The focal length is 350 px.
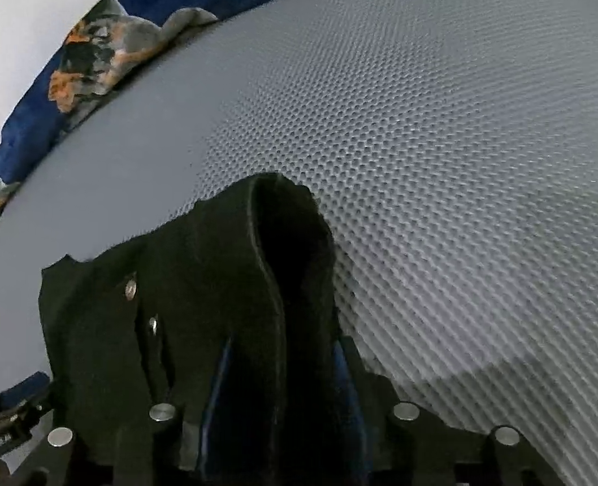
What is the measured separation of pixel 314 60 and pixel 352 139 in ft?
0.32

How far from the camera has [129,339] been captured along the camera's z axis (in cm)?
17.0

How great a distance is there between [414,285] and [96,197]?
1.050ft

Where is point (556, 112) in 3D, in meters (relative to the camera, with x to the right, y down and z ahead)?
(0.136, -0.070, 0.137)

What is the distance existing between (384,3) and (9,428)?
1.420 ft

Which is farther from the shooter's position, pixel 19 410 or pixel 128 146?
pixel 128 146

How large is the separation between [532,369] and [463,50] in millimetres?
187

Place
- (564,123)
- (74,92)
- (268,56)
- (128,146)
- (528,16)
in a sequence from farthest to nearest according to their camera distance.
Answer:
(74,92) → (128,146) → (268,56) → (528,16) → (564,123)

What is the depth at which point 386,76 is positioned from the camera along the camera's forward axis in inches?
7.84

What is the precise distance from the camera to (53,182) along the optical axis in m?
0.42

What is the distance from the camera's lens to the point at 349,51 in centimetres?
22.6

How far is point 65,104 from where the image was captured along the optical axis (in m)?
0.42

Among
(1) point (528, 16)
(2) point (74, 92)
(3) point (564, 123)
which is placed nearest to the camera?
(3) point (564, 123)

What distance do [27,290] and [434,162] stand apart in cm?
44.5

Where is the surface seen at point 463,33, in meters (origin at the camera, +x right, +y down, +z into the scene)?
(0.113, -0.143, 0.186)

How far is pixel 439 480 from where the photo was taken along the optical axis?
5.5 cm

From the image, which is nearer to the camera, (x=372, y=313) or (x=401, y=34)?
(x=372, y=313)

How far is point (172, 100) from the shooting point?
0.32 metres

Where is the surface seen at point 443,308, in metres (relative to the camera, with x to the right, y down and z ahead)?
(0.059, 0.026, 0.131)

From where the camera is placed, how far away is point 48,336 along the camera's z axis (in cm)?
21.7

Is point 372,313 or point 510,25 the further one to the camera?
point 510,25

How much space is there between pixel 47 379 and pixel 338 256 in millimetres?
246

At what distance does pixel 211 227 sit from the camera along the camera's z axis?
0.440 ft
